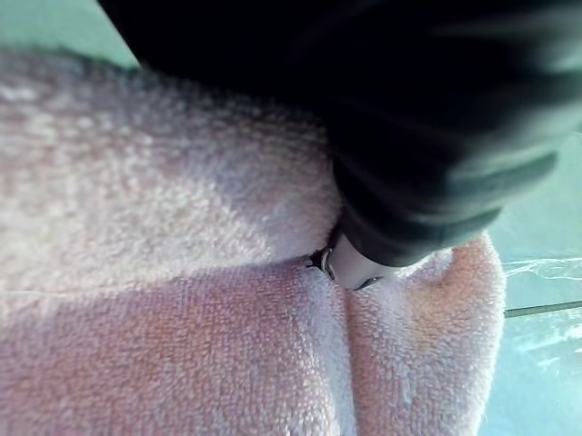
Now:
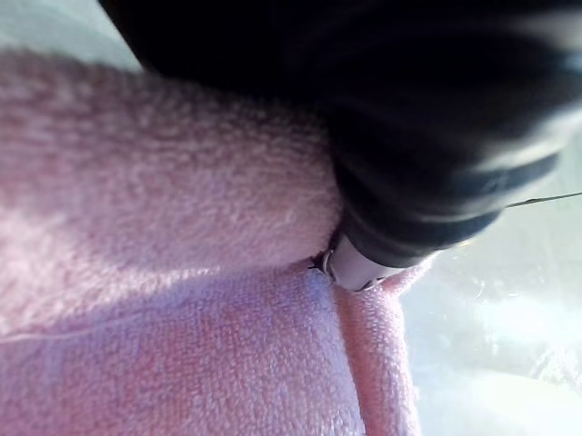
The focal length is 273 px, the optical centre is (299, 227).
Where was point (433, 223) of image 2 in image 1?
on the gripper
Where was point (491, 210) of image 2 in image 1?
on the gripper
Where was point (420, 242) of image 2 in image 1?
on the gripper
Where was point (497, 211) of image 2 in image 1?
on the gripper
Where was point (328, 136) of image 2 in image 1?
on the gripper
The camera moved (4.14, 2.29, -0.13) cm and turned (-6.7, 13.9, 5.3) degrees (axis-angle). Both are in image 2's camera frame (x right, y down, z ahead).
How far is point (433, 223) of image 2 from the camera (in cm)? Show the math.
Match in image 1: it moves with the camera, so can't triangulate
Depth ≈ 7.1 cm
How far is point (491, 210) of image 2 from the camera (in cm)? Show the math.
Match in image 1: it moves with the camera, so can't triangulate
Depth ≈ 6.8 cm
